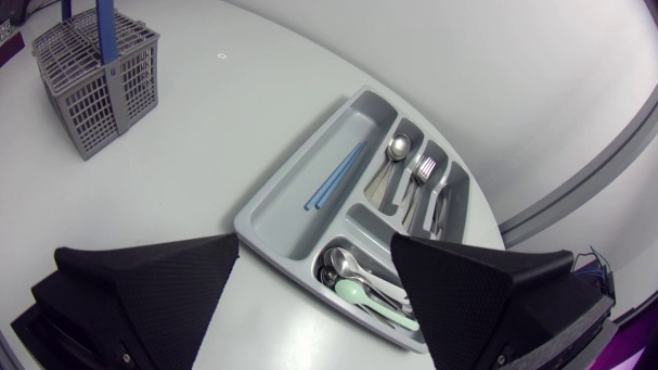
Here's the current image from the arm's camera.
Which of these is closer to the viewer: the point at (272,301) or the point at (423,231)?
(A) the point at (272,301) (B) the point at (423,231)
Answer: (A) the point at (272,301)
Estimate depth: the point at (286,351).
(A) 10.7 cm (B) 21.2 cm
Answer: (B) 21.2 cm
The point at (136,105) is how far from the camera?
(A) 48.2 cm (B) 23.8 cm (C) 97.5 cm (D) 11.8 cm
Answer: (B) 23.8 cm
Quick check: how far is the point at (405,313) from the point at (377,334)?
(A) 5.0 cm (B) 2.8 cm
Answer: (A) 5.0 cm
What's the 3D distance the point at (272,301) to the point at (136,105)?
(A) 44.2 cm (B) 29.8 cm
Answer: (B) 29.8 cm
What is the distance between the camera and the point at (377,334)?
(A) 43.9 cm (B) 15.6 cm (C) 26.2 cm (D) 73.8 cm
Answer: (C) 26.2 cm
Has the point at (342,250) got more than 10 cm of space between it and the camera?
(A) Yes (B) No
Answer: (A) Yes
